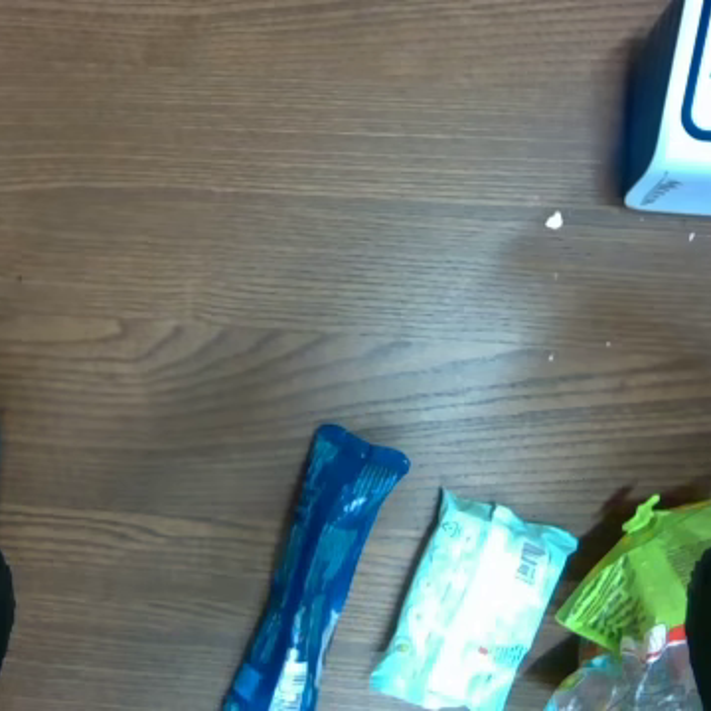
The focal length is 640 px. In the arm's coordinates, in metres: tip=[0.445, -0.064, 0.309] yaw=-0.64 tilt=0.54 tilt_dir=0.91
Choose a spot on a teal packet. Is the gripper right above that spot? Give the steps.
Teal packet: at (492, 561)
Spot straight below the gripper: (332, 455)
Offset right in the image: about 0.093 m
Offset up in the image: about -0.060 m
Image right, in the arm's axes = (cos(yaw), sin(yaw)) = (cos(-0.64), sin(-0.64)) = (0.802, -0.597)
Image up, in the arm's axes = (-sin(yaw), cos(yaw)) = (0.597, 0.802)
Move = offset right * image right + offset up * image up = 0.093 * (0.802, -0.597) + (-0.060) * (0.597, 0.802) = (0.039, -0.104) m
Target = tip + move = (0.445, -0.064) + (0.039, -0.104) = (0.484, -0.168) m
Distance to move = sqrt(0.039^2 + (-0.104)^2) = 0.111 m
Lined up (within 0.02 m)? 0.111 >= 0.02, so no
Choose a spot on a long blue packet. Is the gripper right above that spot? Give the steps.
Long blue packet: at (358, 471)
Spot straight below the gripper: (332, 455)
Offset right in the image: about 0.015 m
Offset up in the image: about -0.008 m
Image right, in the arm's axes = (cos(yaw), sin(yaw)) = (cos(-0.64), sin(-0.64)) = (0.802, -0.597)
Image up, in the arm's axes = (-sin(yaw), cos(yaw)) = (0.597, 0.802)
Move = offset right * image right + offset up * image up = 0.015 * (0.802, -0.597) + (-0.008) * (0.597, 0.802) = (0.007, -0.015) m
Target = tip + move = (0.445, -0.064) + (0.007, -0.015) = (0.452, -0.079) m
Distance to move = sqrt(0.007^2 + (-0.015)^2) = 0.017 m
Lined up (within 0.02 m)? 0.017 < 0.02, so yes
